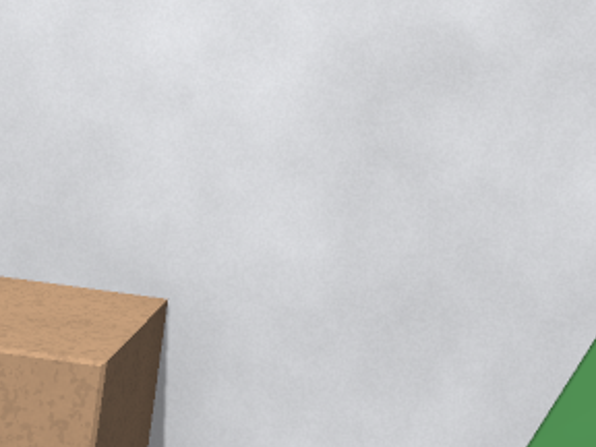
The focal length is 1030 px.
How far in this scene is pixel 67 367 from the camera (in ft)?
0.589

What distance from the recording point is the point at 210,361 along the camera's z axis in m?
0.261

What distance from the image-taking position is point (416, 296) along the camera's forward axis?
260 millimetres

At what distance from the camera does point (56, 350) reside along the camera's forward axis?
0.183m

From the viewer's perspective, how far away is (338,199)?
258mm

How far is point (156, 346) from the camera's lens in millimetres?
248

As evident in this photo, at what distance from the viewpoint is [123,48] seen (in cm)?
25.6
